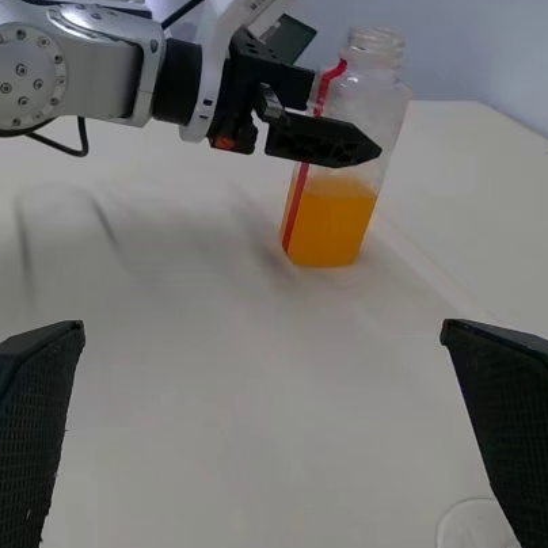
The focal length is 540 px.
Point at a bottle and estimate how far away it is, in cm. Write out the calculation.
Location: (330, 201)
Edges: (308, 266), (384, 30)
Apparent size = sqrt((384 - 308)^2 + (266 - 30)^2) = 248 px
Physical size ≈ 15.9 cm
Distance from the camera = focal length * physical size / apparent size = 540 * 15.9 / 248 = 34.6 cm
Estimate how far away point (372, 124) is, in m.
0.32
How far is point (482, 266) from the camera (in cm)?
41.5
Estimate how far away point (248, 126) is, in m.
0.33
